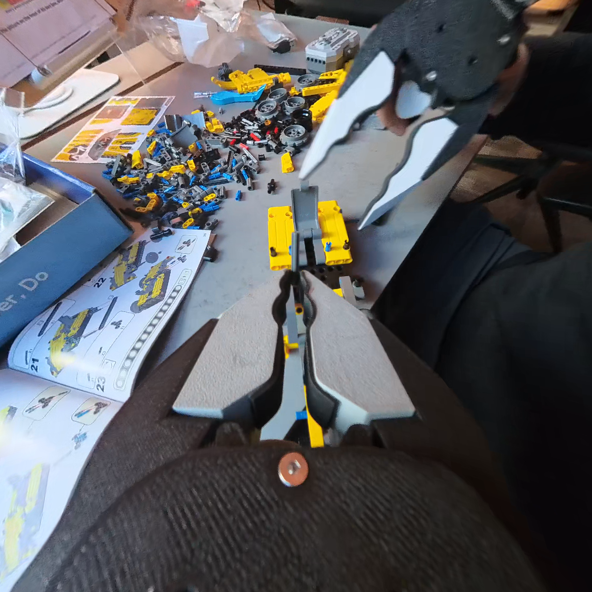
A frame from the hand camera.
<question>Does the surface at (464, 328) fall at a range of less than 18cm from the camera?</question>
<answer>no</answer>
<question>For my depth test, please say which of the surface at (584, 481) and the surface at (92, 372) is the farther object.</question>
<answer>surface at (92, 372)</answer>
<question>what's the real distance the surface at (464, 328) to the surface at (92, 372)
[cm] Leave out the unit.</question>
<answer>34.6</answer>
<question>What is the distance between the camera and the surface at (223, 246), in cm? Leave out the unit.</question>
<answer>27.4</answer>
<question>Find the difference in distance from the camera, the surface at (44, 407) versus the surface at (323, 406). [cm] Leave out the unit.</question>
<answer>12.1</answer>
